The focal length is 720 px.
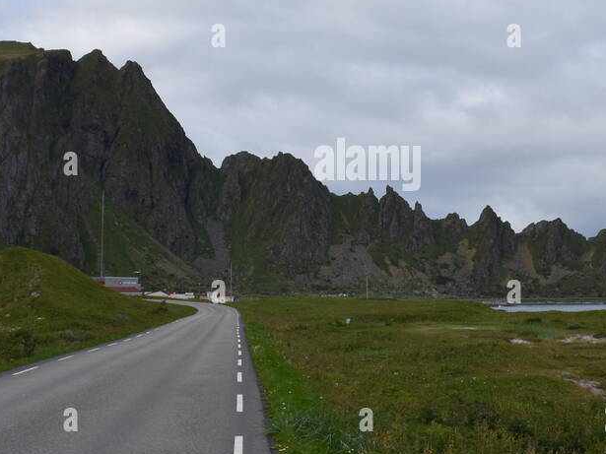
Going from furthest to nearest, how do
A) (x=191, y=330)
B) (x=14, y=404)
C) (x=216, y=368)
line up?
(x=191, y=330) → (x=216, y=368) → (x=14, y=404)

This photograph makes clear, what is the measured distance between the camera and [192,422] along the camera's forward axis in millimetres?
17201

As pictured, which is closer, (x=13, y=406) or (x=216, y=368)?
(x=13, y=406)

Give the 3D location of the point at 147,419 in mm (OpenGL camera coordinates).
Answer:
(-3638, -4563, -17633)

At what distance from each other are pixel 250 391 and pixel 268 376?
3502 millimetres

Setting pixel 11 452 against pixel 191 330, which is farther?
pixel 191 330

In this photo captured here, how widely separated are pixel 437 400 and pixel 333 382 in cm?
496

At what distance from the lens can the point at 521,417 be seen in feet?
63.1

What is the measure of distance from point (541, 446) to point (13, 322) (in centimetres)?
4585

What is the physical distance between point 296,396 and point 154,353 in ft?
58.0

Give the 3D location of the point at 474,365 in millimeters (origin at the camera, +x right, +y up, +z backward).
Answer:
(8309, -6726, -34354)

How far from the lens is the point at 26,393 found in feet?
71.9

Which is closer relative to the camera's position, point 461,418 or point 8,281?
point 461,418

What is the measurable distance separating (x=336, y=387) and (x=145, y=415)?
334 inches

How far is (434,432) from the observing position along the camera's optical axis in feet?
57.6

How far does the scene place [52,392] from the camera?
22214 millimetres

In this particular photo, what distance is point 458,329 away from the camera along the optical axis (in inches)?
2569

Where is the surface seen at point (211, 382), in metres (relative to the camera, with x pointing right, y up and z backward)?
(-3.07, -5.33, -25.19)

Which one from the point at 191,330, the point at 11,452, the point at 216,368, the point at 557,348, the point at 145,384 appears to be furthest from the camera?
the point at 191,330

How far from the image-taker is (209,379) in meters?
26.0

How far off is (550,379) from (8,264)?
54.9 metres

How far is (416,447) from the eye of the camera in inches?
618

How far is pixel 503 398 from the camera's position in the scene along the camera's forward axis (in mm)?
23406
